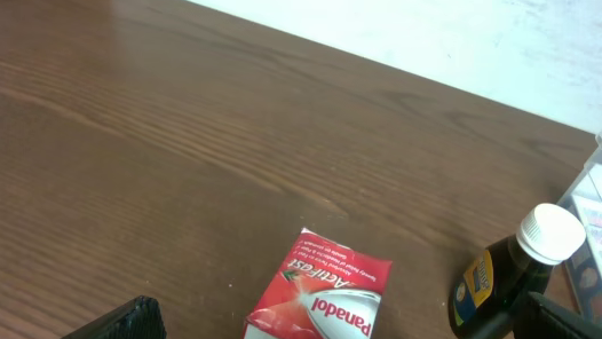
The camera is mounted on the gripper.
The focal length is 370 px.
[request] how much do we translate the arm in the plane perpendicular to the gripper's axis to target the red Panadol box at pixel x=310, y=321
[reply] Left 1.1 centimetres / down 9.6 centimetres
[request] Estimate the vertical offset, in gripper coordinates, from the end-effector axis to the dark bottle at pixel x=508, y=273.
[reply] Down 7.5 centimetres
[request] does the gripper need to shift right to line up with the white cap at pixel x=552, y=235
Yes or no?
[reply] Yes
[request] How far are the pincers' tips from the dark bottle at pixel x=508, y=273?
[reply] 16.9 centimetres
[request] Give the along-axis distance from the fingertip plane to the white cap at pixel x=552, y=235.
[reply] 9.9 centimetres
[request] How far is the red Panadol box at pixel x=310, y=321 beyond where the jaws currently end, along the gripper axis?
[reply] 8.9 centimetres
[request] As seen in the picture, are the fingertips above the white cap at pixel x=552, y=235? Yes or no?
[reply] No
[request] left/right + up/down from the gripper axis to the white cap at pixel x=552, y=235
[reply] Right 12.2 centimetres / down 4.3 centimetres
